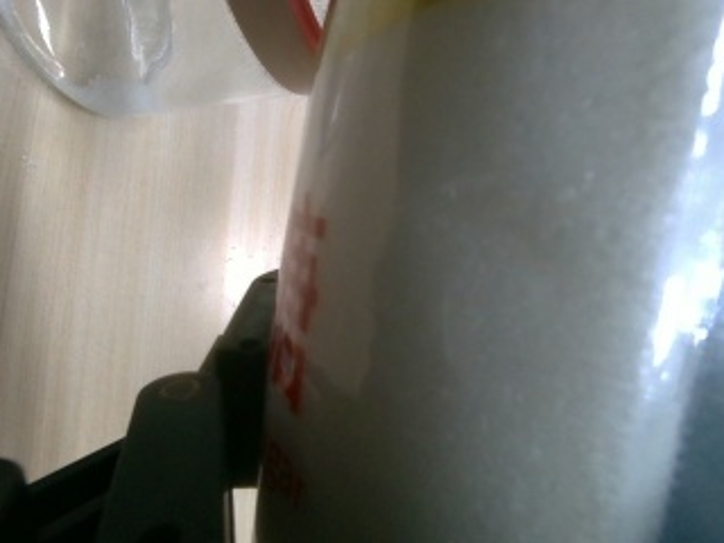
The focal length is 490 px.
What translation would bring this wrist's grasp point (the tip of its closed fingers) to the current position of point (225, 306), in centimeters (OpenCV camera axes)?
(-7.8, 1.2, 14.3)

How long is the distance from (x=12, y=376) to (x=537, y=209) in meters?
0.165

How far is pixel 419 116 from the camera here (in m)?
0.058

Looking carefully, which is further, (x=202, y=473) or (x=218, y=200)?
(x=218, y=200)

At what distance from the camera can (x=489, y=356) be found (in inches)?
2.20

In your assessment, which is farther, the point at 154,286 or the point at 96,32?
the point at 154,286

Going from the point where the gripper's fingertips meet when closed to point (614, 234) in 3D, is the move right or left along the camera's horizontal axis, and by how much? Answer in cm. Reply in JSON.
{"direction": "right", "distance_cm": 2.0}

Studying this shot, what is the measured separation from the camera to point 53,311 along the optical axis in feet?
0.535

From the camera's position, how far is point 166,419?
70 mm

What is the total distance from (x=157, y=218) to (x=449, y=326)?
0.597 ft

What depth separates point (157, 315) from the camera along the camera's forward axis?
20.9 cm

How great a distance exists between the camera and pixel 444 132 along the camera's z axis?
57mm

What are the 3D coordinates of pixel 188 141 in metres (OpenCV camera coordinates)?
(-0.080, -0.060, 0.225)

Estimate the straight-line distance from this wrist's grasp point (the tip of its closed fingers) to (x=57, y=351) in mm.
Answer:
124

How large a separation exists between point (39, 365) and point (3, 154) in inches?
2.66

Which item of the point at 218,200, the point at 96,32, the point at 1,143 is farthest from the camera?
the point at 218,200

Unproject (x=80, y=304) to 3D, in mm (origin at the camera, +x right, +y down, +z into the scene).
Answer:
(-101, 12, 173)

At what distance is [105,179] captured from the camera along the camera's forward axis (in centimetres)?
18.1

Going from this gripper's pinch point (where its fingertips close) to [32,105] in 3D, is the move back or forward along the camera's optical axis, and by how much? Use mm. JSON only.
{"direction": "forward", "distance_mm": 41}

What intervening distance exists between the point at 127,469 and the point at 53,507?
0.016 meters

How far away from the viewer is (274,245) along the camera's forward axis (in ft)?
0.998

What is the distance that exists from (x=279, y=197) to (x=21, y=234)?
16.8 centimetres

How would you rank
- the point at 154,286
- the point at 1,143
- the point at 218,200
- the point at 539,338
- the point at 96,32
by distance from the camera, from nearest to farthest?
the point at 539,338 → the point at 1,143 → the point at 96,32 → the point at 154,286 → the point at 218,200

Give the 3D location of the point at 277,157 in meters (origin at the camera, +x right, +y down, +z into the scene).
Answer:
(-0.053, -0.071, 0.304)

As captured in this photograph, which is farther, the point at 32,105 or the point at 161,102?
the point at 161,102

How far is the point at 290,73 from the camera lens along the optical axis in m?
0.127

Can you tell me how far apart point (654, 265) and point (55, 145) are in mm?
178
